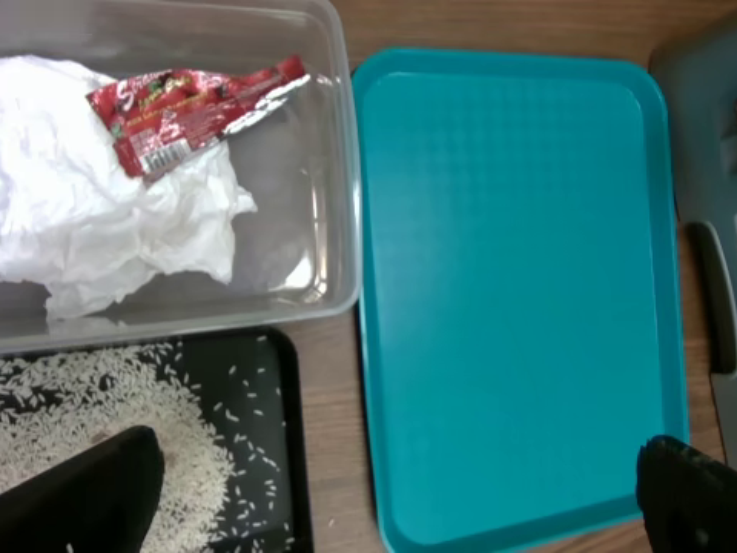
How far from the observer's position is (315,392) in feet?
1.269

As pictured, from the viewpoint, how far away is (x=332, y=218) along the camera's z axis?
38.4cm

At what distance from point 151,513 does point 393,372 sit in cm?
31.1

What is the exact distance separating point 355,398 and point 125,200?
21.6cm

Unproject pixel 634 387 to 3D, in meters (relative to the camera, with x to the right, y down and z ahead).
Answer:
(0.251, 0.105, 0.452)

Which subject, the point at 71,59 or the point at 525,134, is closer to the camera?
the point at 71,59

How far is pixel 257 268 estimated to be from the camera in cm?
37.3

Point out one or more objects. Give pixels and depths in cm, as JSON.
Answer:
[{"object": "napkin", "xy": [79, 200], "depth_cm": 32.9}, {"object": "red wrapper", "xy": [186, 112], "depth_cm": 33.4}]

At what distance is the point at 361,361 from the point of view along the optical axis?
15.32 inches

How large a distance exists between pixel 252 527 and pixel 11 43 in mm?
363

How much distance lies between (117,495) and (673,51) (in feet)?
1.790

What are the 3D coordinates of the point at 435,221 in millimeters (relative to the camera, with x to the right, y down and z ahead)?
(56, -45, 410)

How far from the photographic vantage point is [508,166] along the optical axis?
426 mm

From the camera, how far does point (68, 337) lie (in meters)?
0.303

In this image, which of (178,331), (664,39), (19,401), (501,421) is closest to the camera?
(178,331)

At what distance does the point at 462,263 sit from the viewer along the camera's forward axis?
0.415 meters

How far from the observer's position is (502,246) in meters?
0.423

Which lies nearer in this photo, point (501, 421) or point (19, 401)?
point (19, 401)
